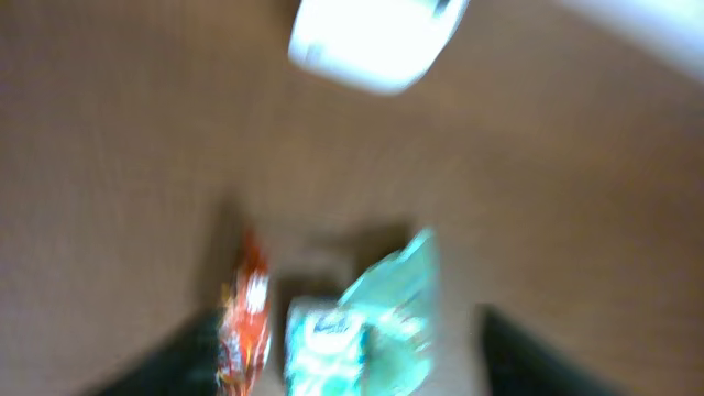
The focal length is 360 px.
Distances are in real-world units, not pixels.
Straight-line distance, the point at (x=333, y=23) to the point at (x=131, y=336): 24.1 cm.
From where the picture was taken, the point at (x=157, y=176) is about 23.6 cm away.
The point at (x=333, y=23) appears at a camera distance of 21.0 cm.
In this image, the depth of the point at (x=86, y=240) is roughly 22.6 cm.
